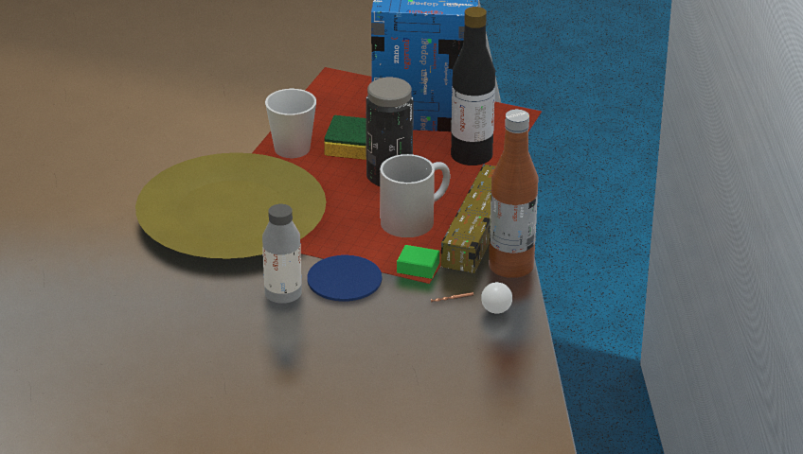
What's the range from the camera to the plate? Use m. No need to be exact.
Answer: 2.9
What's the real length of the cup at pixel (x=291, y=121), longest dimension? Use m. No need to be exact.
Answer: 0.1
